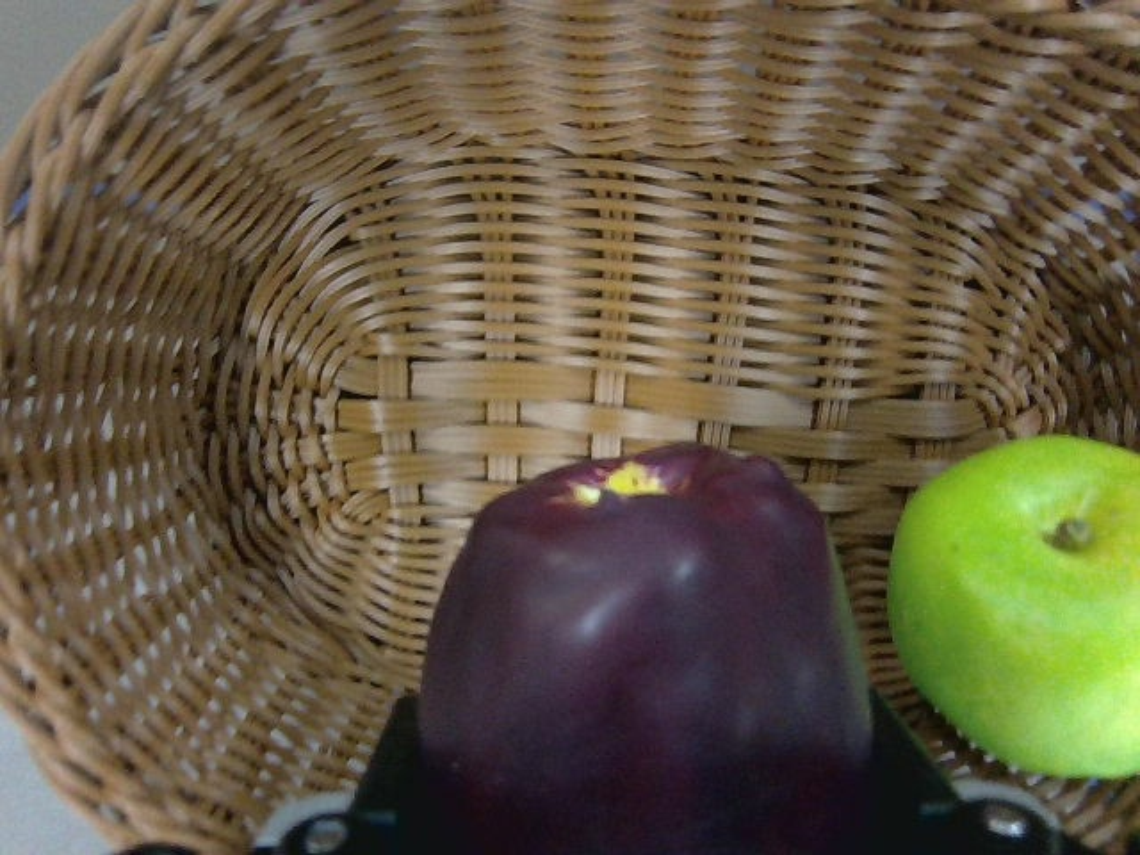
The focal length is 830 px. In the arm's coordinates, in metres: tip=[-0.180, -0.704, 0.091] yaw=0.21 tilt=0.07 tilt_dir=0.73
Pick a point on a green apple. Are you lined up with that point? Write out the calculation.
Green apple: at (1016, 556)
Going straight down, the gripper lands at: (634, 725)
Error right in the picture ≈ 0.096 m
Error up in the picture ≈ 0.023 m
Picture right, in the arm's axes = (cos(yaw), sin(yaw)) = (cos(0.21), sin(0.21)) = (0.978, 0.208)
Picture up, in the arm's axes = (-sin(yaw), cos(yaw)) = (-0.208, 0.978)
Move = error right × picture right + error up × picture up = 0.096 × (0.978, 0.208) + 0.023 × (-0.208, 0.978) = (0.089, 0.042) m
New position = tip + move = (-0.180, -0.704) + (0.089, 0.042) = (-0.091, -0.662) m
Length of the move = √(0.089² + 0.042²) = 0.098 m
Lined up (within 0.02 m)? 0.098 ≥ 0.02, so no
